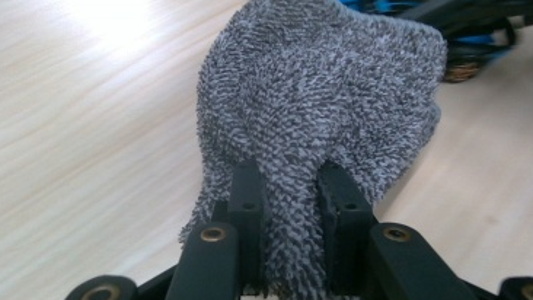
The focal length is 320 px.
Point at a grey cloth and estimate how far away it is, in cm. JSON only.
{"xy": [319, 76], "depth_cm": 11.4}
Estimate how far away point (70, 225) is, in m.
0.153
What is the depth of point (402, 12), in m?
0.198
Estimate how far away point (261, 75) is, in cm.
11.7
